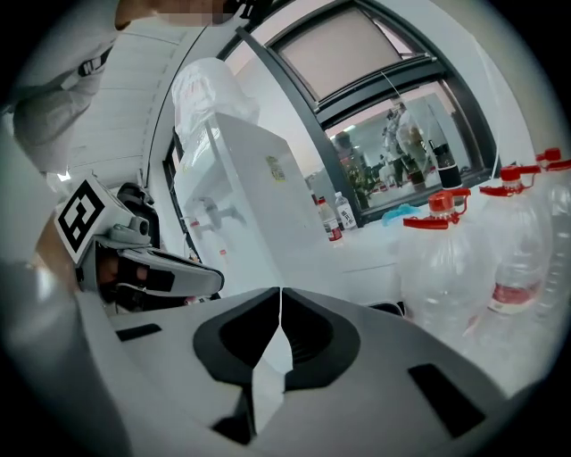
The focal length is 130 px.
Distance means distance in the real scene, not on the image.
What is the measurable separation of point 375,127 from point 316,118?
38.5 cm

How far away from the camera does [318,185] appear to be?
782 mm

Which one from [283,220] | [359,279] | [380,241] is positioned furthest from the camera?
[359,279]

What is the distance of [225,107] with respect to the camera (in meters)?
0.288

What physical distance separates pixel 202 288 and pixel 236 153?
207 mm

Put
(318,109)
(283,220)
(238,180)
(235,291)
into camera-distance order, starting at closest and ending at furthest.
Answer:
(238,180) → (283,220) → (235,291) → (318,109)

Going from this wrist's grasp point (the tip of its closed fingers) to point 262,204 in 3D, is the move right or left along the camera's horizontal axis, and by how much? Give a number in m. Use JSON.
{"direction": "left", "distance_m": 0.030}

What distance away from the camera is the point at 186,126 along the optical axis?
0.312 meters

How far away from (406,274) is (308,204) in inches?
13.58

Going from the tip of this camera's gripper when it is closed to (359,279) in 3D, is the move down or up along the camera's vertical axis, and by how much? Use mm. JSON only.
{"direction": "down", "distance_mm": 171}

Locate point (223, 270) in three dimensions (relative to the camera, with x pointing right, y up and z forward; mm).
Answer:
(-178, -131, 362)

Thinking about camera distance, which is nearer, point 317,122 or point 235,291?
point 235,291

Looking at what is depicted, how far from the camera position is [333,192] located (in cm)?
74.9

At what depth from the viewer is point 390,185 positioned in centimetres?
68.4

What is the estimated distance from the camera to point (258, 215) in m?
0.209

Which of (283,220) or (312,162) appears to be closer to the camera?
(283,220)

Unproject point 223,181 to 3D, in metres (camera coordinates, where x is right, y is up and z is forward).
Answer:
(-0.117, 0.084, 0.240)

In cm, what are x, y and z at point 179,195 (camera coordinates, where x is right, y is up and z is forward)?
(-30.3, 8.5, 32.9)

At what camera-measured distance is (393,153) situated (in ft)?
2.072

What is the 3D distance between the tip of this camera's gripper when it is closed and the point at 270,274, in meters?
0.117

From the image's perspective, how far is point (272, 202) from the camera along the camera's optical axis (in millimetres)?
249

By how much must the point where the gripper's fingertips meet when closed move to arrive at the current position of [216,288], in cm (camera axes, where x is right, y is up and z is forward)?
(-6.4, -1.4, 1.9)

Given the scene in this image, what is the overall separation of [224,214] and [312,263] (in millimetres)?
230

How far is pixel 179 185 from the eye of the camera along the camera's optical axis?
1.026 ft

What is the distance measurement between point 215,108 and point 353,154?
0.786 m

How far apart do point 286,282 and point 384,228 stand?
0.543 m

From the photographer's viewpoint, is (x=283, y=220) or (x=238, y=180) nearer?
(x=238, y=180)
